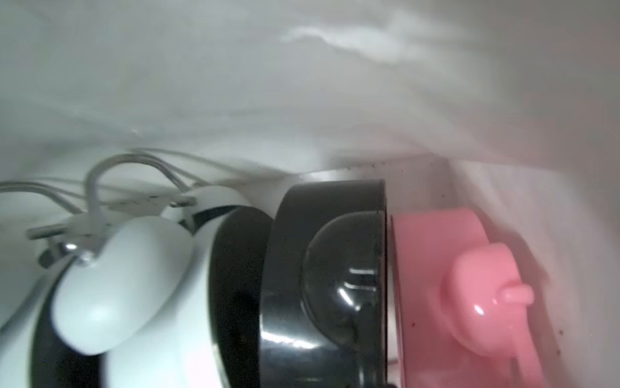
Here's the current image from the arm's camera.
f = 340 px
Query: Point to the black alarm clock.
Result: (320, 315)
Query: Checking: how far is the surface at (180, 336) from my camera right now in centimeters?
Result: 11.1 cm
